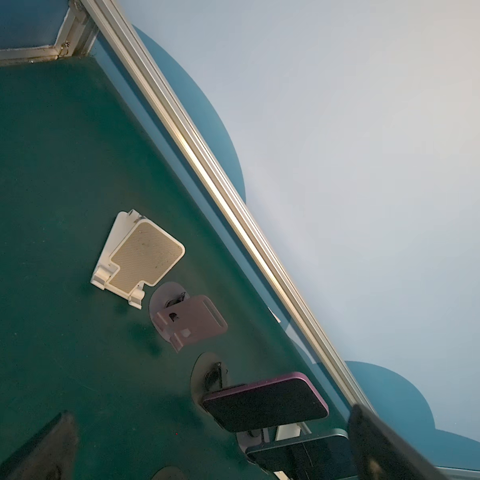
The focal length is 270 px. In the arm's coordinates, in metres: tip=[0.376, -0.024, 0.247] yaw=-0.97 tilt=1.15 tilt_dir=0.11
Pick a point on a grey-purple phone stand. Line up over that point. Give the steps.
Grey-purple phone stand: pixel (188, 321)
Where the gripper would land: (15, 419)
Error right in the picture: about 0.146 m
Error up in the picture: about 0.099 m
Picture right, in the arm's axes = (cos(yaw), sin(yaw)) = (cos(-0.97), sin(-0.97)) = (0.565, -0.825)
Picture up, in the arm's axes = (-sin(yaw), cos(yaw)) = (0.825, 0.565)
Move = error right * picture right + error up * picture up = 0.146 * (0.565, -0.825) + 0.099 * (0.825, 0.565) = (0.164, -0.065) m
Target = tip + move = (0.376, -0.024) + (0.164, -0.065) = (0.540, -0.089) m
Distance to move = sqrt(0.164^2 + (-0.065)^2) = 0.176 m
Lined up to begin with (within 0.02 m)? 0.176 >= 0.02, so no
